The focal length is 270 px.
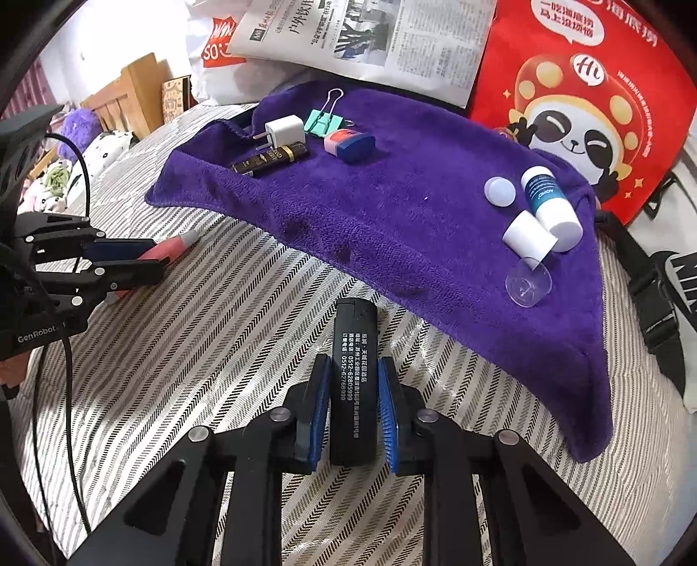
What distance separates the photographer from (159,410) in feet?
0.342

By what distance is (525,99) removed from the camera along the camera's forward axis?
165 millimetres

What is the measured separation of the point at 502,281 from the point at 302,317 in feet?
0.402

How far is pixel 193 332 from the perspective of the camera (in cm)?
12.9

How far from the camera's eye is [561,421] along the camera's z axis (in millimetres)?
104

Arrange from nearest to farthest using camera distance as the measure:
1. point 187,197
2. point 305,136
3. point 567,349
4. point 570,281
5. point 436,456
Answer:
1. point 436,456
2. point 567,349
3. point 570,281
4. point 187,197
5. point 305,136

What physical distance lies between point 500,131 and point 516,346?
232 millimetres

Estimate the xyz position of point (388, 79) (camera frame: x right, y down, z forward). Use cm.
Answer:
(3.6, -23.1, 21.4)

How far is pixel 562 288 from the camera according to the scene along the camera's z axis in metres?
0.147

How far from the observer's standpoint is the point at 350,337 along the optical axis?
0.399ft

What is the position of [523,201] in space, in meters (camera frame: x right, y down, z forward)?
(0.151, -0.084, 0.193)

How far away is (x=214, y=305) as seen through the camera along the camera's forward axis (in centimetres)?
13.8

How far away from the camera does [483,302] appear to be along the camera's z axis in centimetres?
10.4

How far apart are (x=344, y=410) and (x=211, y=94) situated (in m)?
0.456

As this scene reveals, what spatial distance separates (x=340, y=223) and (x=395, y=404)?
82 mm

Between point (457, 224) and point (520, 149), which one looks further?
point (520, 149)

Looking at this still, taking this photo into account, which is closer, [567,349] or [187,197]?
[567,349]
